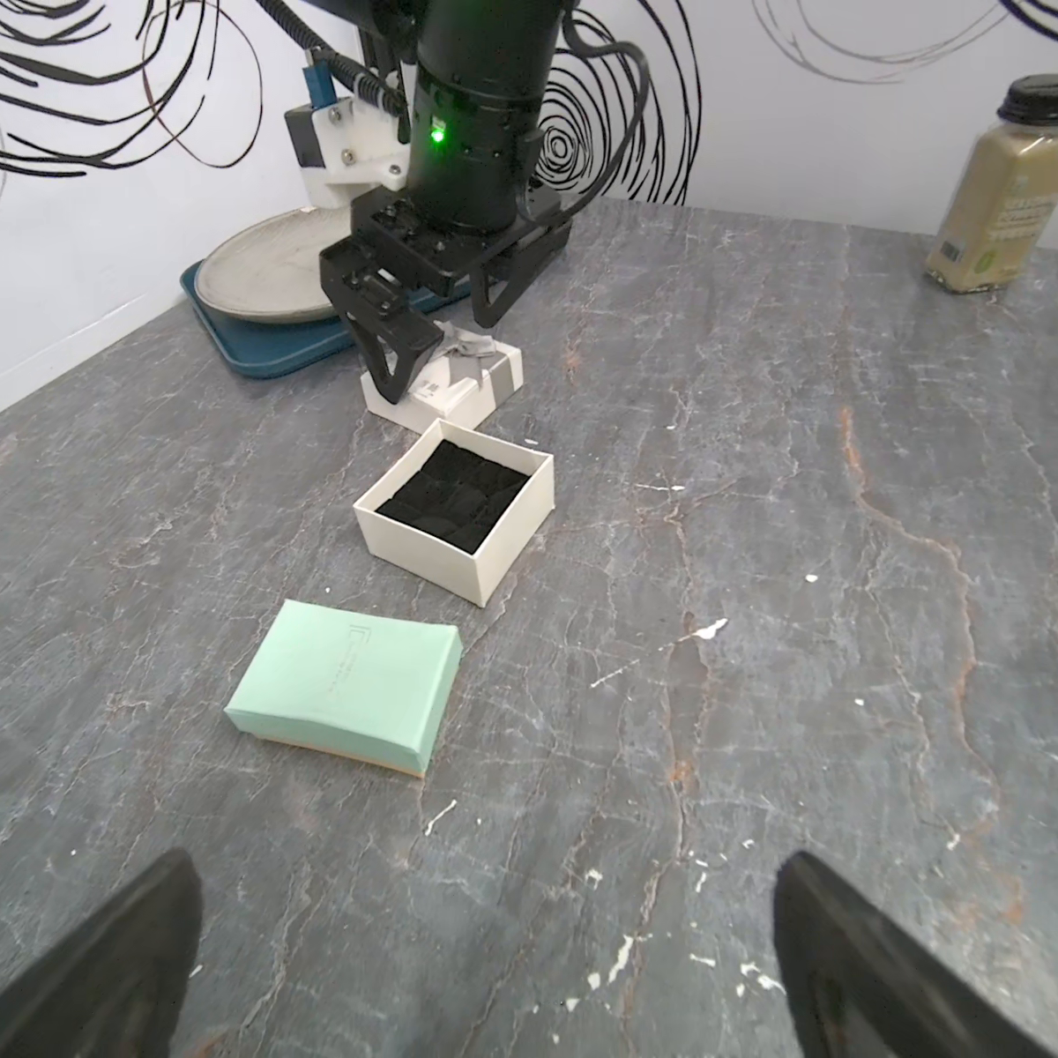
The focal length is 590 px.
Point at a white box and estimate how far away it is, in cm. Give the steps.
Pixel: (428, 556)
Endpoints: (389, 470), (529, 537)
Span in pixels = √((529 − 389)² + (537 − 470)²) = 155 px
Real span ≈ 7.9 cm
Depth = focal length × real span / span in pixels = 590 × 7.9 / 155 = 30.1 cm
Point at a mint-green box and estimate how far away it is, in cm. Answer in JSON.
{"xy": [346, 685], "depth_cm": 22.9}
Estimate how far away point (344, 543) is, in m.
0.319
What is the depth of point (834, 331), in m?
0.396
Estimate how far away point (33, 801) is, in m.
0.244
